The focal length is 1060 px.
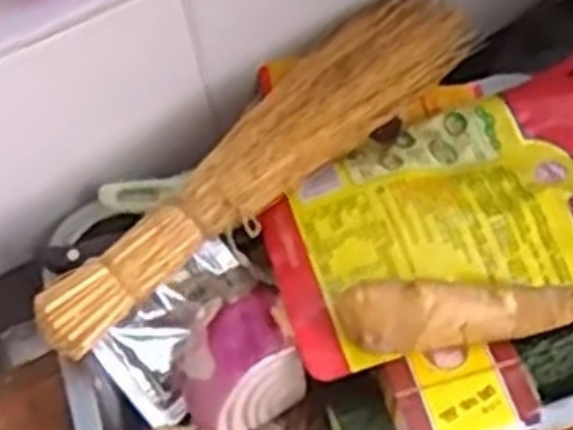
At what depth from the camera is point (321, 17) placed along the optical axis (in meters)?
0.58

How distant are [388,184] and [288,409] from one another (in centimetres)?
12.2

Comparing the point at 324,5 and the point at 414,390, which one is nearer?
the point at 414,390

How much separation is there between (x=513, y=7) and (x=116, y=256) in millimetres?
300

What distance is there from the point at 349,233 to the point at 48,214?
6.65 inches

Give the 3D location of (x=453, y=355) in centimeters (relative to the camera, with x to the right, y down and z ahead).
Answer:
(7.6, 6.5, 48.4)

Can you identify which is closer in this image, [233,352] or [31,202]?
[233,352]

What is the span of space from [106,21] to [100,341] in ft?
0.52

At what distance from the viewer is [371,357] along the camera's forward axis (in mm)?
486

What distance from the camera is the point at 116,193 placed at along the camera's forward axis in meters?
0.56

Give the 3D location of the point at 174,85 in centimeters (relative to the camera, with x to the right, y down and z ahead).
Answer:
(-5.8, -6.7, 55.9)

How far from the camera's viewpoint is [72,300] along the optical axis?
20.03 inches

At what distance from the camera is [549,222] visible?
0.52 metres

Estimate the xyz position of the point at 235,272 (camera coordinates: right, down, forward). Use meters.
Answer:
(-0.026, 0.030, 0.550)

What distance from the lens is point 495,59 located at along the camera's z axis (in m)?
0.64

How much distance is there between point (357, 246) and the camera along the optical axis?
515mm

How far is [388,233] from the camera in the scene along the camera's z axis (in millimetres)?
517

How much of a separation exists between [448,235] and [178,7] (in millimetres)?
171

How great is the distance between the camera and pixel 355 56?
0.55m

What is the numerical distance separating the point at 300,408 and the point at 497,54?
25.5 centimetres

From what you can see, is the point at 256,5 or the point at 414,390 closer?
the point at 414,390
